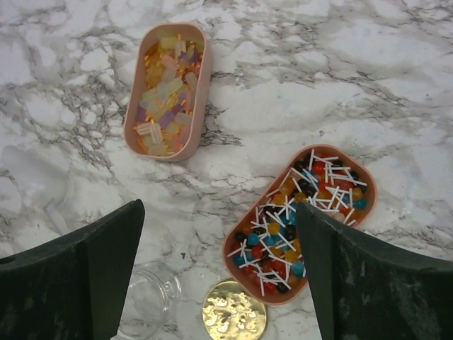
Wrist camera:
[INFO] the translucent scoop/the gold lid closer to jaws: the gold lid
